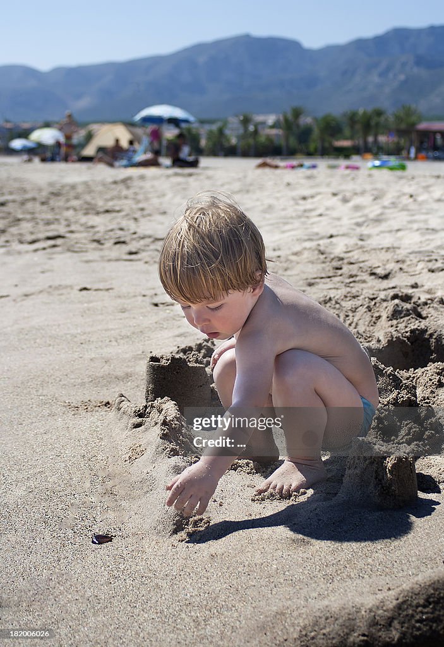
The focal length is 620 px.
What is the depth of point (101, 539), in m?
1.564
